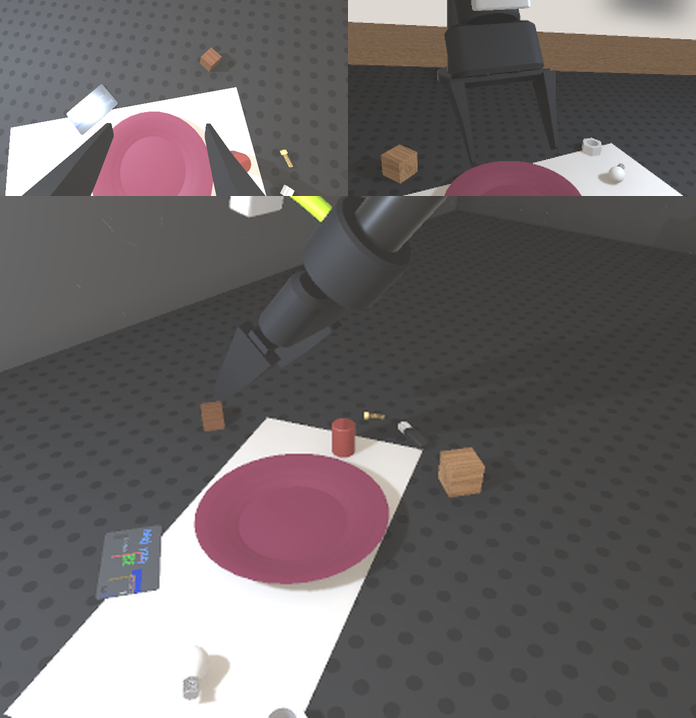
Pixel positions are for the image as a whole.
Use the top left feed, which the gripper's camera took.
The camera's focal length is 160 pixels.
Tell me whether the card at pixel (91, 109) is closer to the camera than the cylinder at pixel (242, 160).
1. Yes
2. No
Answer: 2
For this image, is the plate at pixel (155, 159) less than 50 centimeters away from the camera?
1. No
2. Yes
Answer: 2
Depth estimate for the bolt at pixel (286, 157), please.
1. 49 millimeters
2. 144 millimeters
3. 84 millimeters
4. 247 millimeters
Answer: 4
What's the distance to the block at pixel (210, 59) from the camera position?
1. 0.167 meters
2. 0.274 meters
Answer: 2
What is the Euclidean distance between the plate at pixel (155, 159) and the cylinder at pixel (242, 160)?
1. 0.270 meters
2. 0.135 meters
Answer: 2
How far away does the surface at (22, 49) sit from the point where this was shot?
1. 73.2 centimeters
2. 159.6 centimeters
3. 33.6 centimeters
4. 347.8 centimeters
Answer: 3
